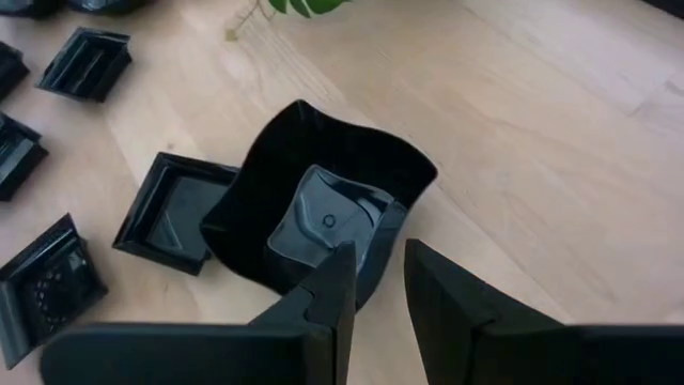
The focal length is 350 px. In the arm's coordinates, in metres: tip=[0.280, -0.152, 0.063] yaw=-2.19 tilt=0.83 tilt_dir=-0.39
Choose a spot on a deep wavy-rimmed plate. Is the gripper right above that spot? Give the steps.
Deep wavy-rimmed plate: at (320, 209)
Going straight down, the gripper lands at: (400, 292)
Error right in the picture: about -0.039 m
Error up in the picture: about 0.044 m
Picture right, in the arm's axes = (cos(yaw), sin(yaw)) = (cos(-2.19), sin(-2.19)) = (-0.580, -0.814)
Picture up, in the arm's axes = (-sin(yaw), cos(yaw)) = (0.814, -0.580)
Move = error right * picture right + error up * picture up = -0.039 * (-0.580, -0.814) + 0.044 * (0.814, -0.580) = (0.058, 0.006) m
Goal = tip + move = (0.280, -0.152) + (0.058, 0.006) = (0.338, -0.146) m
Distance to move = sqrt(0.058^2 + 0.006^2) = 0.058 m
Lined up (within 0.02 m)? 0.058 >= 0.02, so no
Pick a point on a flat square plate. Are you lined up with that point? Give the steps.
Flat square plate: at (171, 209)
Going straight down, the gripper lands at: (400, 292)
Error right in the picture: about -0.135 m
Error up in the picture: about 0.053 m
Picture right, in the arm's axes = (cos(yaw), sin(yaw)) = (cos(-2.19), sin(-2.19)) = (-0.580, -0.814)
Picture up, in the arm's axes = (-sin(yaw), cos(yaw)) = (0.814, -0.580)
Move = error right * picture right + error up * picture up = -0.135 * (-0.580, -0.814) + 0.053 * (0.814, -0.580) = (0.121, 0.079) m
Goal = tip + move = (0.280, -0.152) + (0.121, 0.079) = (0.401, -0.073) m
Distance to move = sqrt(0.121^2 + 0.079^2) = 0.145 m
Lined up (within 0.02 m)? 0.145 >= 0.02, so no
